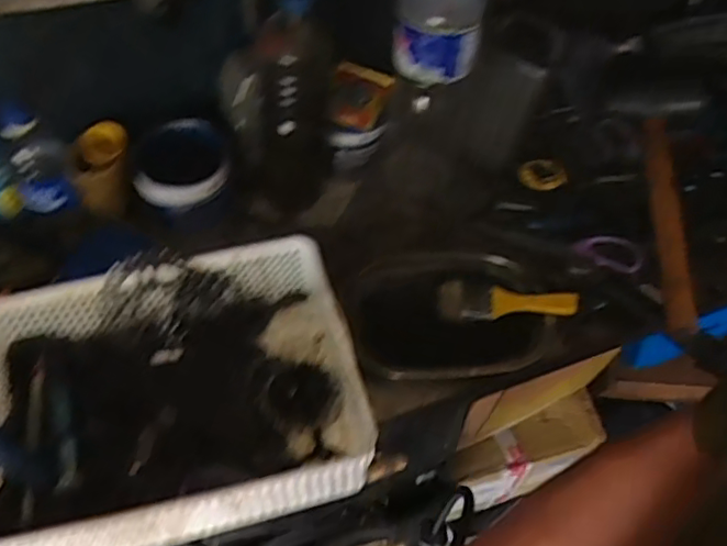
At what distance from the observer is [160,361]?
0.65m

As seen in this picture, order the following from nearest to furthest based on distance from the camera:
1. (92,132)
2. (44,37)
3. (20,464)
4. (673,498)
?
(673,498), (20,464), (44,37), (92,132)

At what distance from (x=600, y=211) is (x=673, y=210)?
0.260ft

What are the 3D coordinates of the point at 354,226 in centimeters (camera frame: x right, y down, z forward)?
(-1.1, -5.3, 74.5)

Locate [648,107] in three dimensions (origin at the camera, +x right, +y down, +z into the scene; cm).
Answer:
(33.3, -19.4, 76.9)

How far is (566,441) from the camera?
1058 millimetres

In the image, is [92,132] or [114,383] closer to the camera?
[114,383]

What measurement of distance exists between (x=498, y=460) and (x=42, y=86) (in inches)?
32.12

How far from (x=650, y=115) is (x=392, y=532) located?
1.985 feet

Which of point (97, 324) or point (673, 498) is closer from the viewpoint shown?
point (673, 498)

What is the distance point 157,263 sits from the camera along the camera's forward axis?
2.083ft

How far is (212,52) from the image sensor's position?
70.0 cm

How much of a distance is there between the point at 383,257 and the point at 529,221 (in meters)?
0.18

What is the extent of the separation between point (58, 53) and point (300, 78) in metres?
0.24

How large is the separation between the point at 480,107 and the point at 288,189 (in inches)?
9.94

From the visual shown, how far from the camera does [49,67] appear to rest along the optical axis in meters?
0.65

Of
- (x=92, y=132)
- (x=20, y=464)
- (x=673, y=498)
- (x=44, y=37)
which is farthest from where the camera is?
(x=92, y=132)

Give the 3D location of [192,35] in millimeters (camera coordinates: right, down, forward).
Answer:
(-178, -247, 678)

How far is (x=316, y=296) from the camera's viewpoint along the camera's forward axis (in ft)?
2.29

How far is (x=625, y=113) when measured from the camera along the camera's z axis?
763mm

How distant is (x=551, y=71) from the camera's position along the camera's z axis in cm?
75.2

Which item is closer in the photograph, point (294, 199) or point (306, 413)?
point (306, 413)

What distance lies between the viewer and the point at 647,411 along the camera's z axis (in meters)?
1.15
